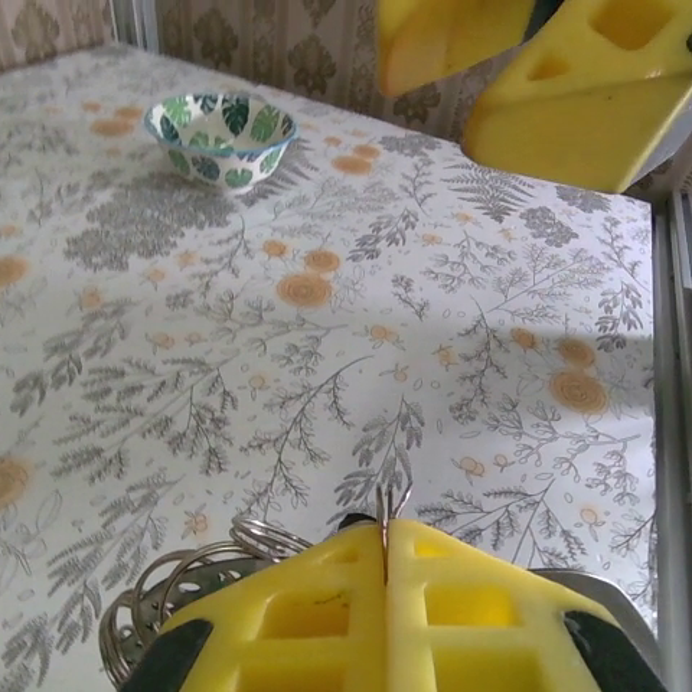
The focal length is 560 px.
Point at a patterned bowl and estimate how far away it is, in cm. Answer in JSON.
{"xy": [203, 129], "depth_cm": 51.0}
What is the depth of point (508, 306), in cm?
43.3
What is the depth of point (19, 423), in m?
0.29
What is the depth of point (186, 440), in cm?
29.8
